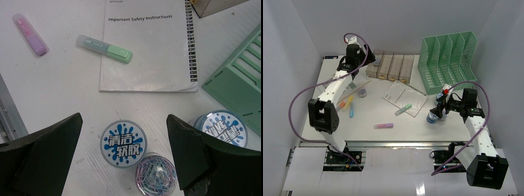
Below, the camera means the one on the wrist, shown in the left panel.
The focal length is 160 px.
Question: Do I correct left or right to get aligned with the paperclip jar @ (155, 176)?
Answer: right

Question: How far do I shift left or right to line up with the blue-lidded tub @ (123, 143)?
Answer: 3 millimeters left

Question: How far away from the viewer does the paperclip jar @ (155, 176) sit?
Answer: 220 millimeters

